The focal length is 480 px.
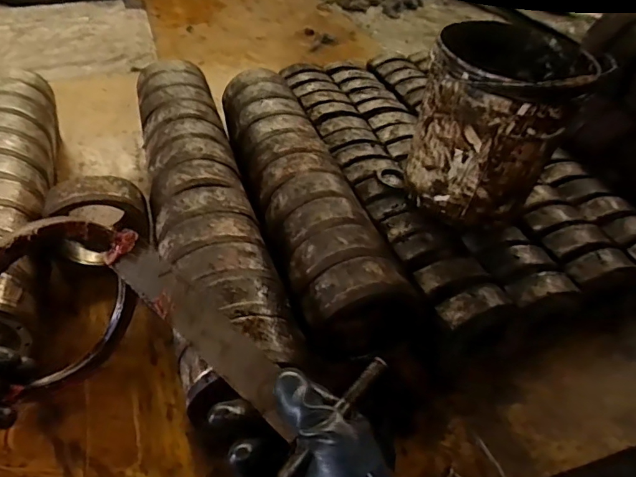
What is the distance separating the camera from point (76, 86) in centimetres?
174.8

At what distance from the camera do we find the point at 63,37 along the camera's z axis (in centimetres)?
203.7

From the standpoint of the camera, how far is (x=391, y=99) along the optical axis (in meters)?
1.499

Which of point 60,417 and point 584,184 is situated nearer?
point 60,417

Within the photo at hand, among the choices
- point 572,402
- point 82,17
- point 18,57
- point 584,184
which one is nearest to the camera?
point 572,402

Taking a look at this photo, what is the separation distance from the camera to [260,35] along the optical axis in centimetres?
223.0

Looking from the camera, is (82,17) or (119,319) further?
(82,17)

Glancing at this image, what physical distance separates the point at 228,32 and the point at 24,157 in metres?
1.422

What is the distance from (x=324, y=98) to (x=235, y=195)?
1.899 ft

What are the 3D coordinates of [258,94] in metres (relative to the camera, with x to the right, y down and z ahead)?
(-0.170, -0.406, 1.359)

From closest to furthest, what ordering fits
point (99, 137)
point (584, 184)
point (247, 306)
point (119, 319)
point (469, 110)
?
point (119, 319), point (247, 306), point (469, 110), point (584, 184), point (99, 137)

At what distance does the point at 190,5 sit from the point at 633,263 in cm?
226.2

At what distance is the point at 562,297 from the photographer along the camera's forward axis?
102.1 centimetres

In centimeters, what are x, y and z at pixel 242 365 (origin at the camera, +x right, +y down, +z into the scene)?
(-5.8, 9.7, 36.6)

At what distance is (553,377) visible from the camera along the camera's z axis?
1036 millimetres

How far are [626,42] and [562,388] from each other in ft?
3.135

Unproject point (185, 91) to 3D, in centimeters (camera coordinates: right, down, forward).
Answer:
(-36.9, -40.7, 131.7)

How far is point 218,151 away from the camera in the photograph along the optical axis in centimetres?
115.1

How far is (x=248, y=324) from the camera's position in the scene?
0.794 meters

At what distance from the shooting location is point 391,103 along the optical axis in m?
1.480

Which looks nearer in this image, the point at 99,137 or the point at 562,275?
the point at 562,275

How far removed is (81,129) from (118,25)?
86.3cm

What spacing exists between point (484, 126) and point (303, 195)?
0.387 meters
